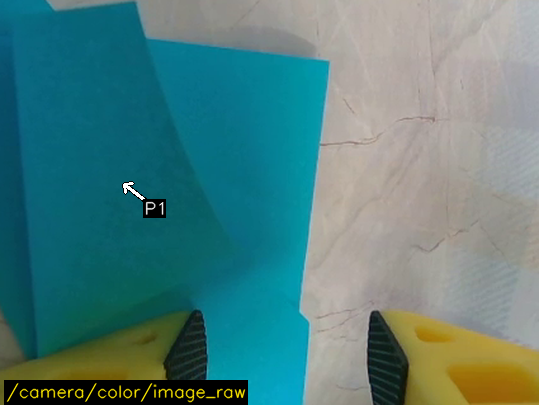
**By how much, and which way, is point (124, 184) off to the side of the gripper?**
Left: 2.4 centimetres

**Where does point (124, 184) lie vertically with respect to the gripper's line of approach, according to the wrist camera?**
Up: 3.5 centimetres

